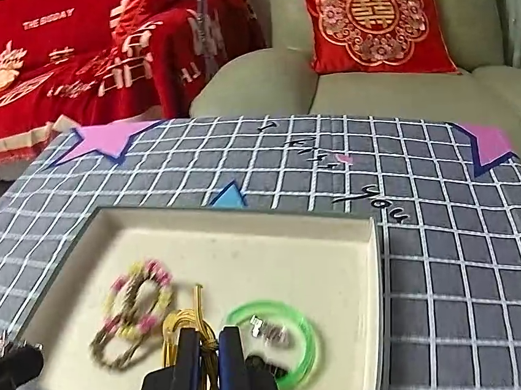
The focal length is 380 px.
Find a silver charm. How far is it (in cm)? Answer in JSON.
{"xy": [275, 335], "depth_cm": 28.2}
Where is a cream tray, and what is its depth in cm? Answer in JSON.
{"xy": [315, 262], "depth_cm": 33.1}
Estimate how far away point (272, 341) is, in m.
0.28
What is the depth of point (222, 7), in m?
1.15
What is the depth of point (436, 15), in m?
0.75
